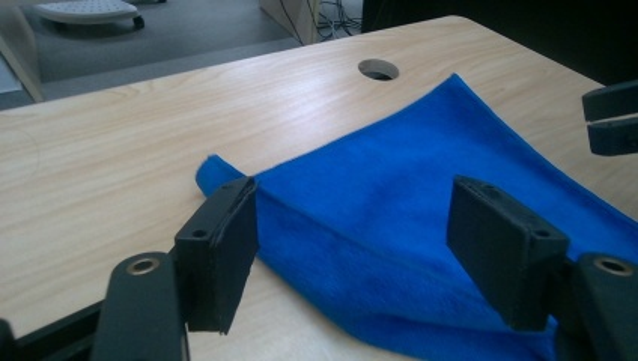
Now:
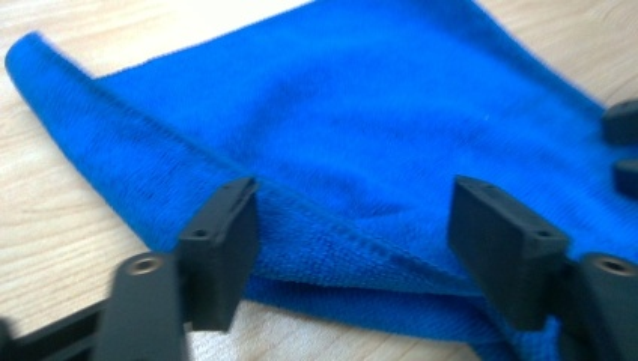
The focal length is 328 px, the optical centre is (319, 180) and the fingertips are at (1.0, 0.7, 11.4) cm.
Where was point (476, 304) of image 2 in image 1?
[529, 345]
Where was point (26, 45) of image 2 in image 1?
[208, 163]
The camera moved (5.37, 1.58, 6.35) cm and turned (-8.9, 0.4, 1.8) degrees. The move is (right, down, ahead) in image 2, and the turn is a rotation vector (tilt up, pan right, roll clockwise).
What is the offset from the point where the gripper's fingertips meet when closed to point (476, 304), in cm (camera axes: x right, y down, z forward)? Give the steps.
Match in image 1: (529, 345)
Lens distortion: too large to triangulate
Depth: about 9.9 cm
Right of the camera = (x - centre x) * depth / focal length = (476 - 319) * 9.9 / 328 = 4.7 cm
Down from the camera = (y - centre y) * depth / focal length = (304 - 180) * 9.9 / 328 = 3.7 cm
Offset = (right, down, depth) - fingertips = (4.7, 3.7, 9.9) - (1.0, 0.7, 11.4) = (3.7, 3.0, -1.5) cm
Between the fingers? no
